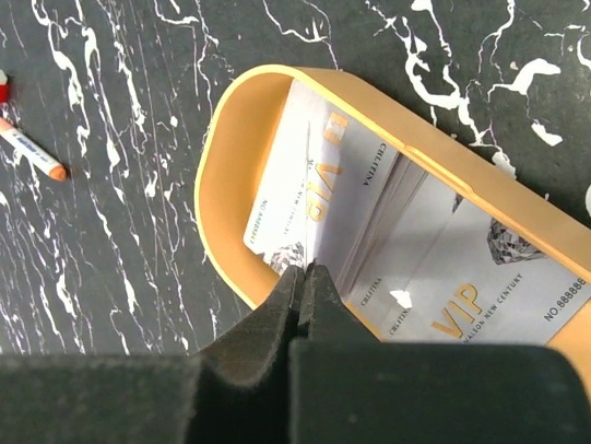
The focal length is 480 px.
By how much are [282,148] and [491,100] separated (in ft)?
0.276

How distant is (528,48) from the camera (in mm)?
153

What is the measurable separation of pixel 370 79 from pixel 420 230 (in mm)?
66

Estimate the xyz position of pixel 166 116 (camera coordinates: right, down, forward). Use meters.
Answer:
(-0.078, -0.064, 0.294)

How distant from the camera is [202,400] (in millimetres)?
37

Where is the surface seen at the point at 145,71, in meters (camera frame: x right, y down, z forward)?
(-0.092, -0.093, 0.298)

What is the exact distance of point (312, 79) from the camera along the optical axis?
162mm

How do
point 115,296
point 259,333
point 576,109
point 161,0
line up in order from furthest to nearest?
point 115,296, point 161,0, point 576,109, point 259,333

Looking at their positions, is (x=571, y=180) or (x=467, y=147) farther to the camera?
(x=467, y=147)

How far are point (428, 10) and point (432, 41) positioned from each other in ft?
0.037

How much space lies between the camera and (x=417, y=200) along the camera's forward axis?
18.3 centimetres

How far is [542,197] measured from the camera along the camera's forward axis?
0.528ft

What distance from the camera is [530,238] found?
12.5cm

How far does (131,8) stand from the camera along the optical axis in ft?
0.963

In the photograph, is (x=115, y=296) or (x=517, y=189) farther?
(x=115, y=296)

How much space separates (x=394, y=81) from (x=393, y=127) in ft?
0.147

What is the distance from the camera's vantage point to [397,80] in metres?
0.188

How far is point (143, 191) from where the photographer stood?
13.01 inches

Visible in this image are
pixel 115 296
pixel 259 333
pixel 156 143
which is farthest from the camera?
pixel 115 296

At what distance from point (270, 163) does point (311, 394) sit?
0.178m

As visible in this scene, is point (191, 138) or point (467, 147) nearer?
point (467, 147)

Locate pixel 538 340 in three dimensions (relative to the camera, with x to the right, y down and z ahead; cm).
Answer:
(8.9, 4.3, 16.7)

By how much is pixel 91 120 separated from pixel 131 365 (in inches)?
14.16
